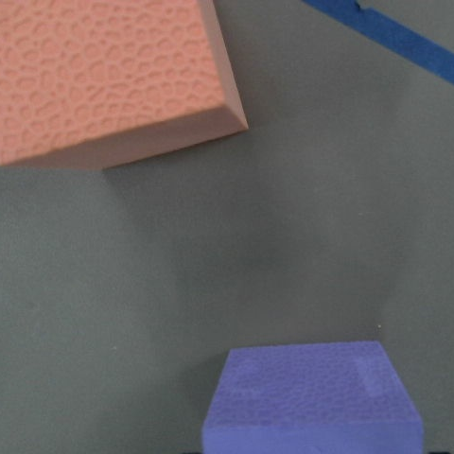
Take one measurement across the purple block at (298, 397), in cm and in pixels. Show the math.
Real span ≈ 5.9 cm
Edge pixels: (214, 397), (409, 397)
Span in pixels = 409 - 214 = 195 px
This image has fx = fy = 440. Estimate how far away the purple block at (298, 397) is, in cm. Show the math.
Distance = focal length × real span / span in pixels = 440 × 5.9 / 195 = 13.3 cm
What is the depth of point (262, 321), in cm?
18.0
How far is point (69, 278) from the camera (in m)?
0.18
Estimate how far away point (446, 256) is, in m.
0.17
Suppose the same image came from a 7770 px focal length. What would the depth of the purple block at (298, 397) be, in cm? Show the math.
Distance = focal length × real span / span in pixels = 7770 × 5.9 / 195 = 235.1 cm
